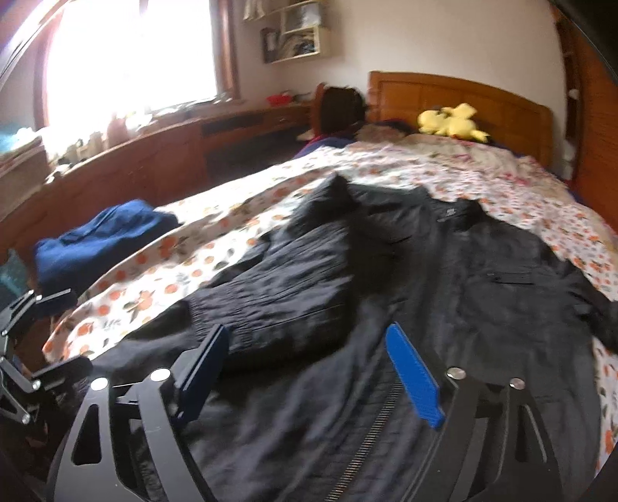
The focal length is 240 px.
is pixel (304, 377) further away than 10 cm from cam Yes.
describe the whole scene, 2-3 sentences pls A bedroom seen from a gripper camera, with a dark zip-up garment spread out on a bed with patterned bedding. A plush toy sits near the wooden headboard, and a bright window is at the upper left above a long wooden surface with assorted items on it. Black gripper parts show along the bottom and left edges.
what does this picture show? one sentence A robot gripper's view of a garment laid out on a bed in a bedroom with wooden furniture and a bright window.
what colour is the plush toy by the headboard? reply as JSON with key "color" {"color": "yellow"}
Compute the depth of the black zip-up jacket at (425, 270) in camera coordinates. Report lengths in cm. 29.1 cm.
